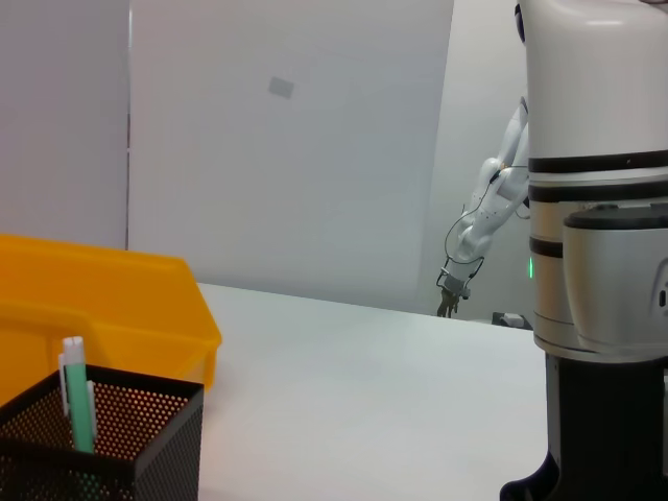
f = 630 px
In camera coordinates, point (20, 102) has a depth of 0.614 meters.
Between point (379, 94) and point (511, 313), the greater distance from the camera belongs to point (511, 313).
The distance between the lens and point (492, 32) is 2.242 meters.
The estimated depth of point (405, 317) from the camera is 0.778 meters.
Of point (448, 358) and point (323, 128), the camera is farther from point (323, 128).
